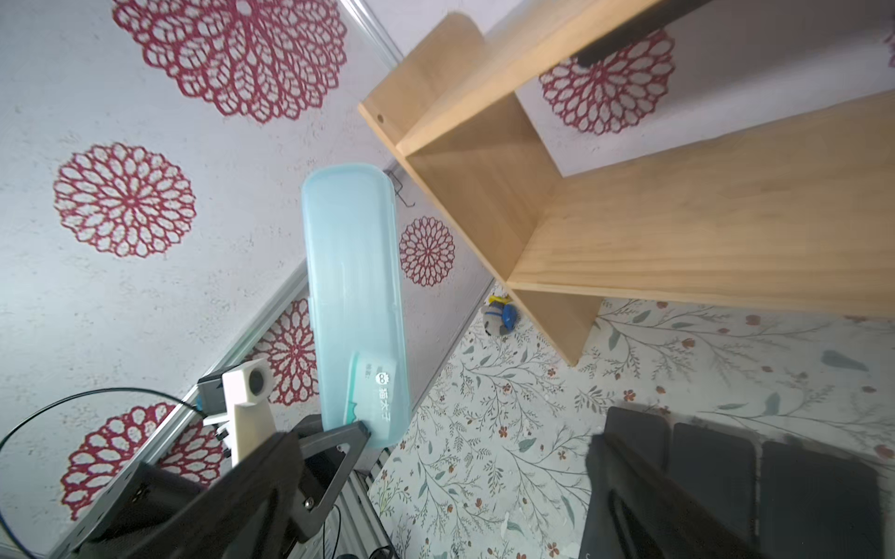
- To line the hand up with the light blue case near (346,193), how far left or right, and how far up or down?
a) right: 80 mm and down: 30 mm
b) left: 80 mm and up: 30 mm
c) right: 80 mm and up: 30 mm
d) left: 80 mm and down: 30 mm
- b) left: 80 mm and up: 30 mm
- remaining end effector advance to the light blue case?
a) 729 mm
b) 372 mm
c) 190 mm
d) 97 mm
- c) 190 mm
